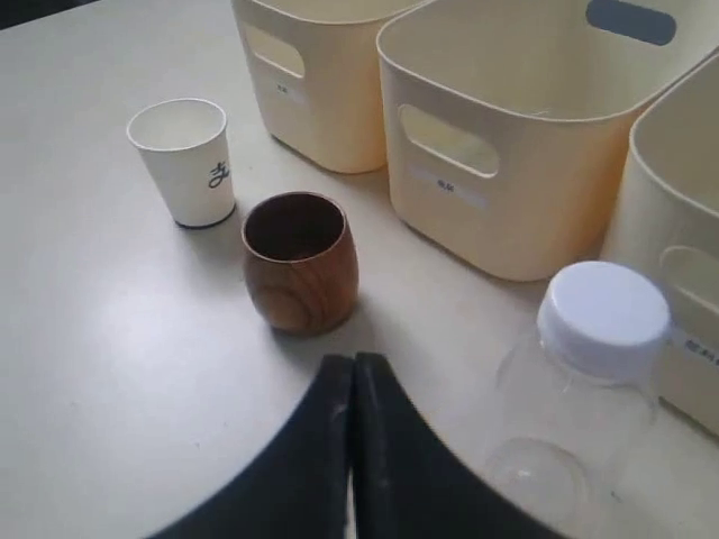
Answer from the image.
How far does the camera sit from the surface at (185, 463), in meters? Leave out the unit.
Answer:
0.315
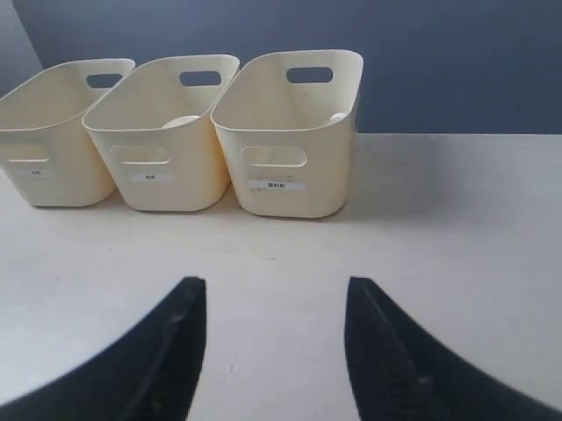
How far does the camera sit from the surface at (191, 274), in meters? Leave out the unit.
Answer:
0.520
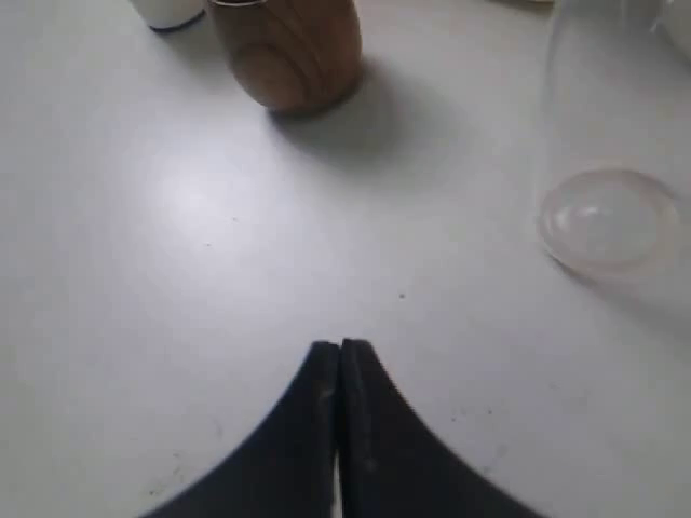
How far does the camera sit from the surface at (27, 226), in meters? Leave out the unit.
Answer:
0.315
